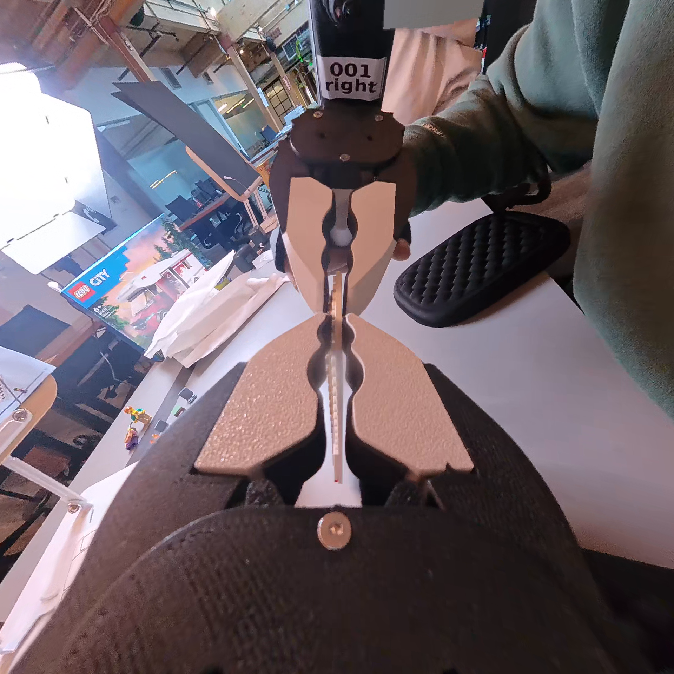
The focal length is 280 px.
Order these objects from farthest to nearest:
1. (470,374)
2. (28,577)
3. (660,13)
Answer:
1. (28,577)
2. (470,374)
3. (660,13)

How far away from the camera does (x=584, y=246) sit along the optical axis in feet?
0.70

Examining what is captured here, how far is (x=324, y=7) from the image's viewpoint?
0.13 meters

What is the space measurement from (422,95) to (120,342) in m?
2.19

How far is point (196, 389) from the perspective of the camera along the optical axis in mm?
486

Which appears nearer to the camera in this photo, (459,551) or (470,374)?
(459,551)

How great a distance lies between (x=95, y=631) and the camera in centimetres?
3.9

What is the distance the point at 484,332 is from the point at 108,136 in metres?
6.37

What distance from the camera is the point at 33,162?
511mm

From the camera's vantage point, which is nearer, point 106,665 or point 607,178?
point 106,665

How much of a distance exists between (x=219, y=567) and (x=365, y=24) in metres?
0.21

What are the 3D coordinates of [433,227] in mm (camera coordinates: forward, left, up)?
(451, -154, 175)

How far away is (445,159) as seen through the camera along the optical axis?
0.888 ft

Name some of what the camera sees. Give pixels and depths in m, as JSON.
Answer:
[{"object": "white plate", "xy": [334, 401], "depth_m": 0.143}, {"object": "white table", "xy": [474, 364], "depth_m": 0.255}]

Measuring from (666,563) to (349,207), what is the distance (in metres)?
0.24

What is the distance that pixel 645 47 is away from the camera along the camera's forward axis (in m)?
0.15

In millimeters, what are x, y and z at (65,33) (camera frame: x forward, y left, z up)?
(3673, 3527, 3946)

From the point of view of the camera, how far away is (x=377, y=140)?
7.06 inches
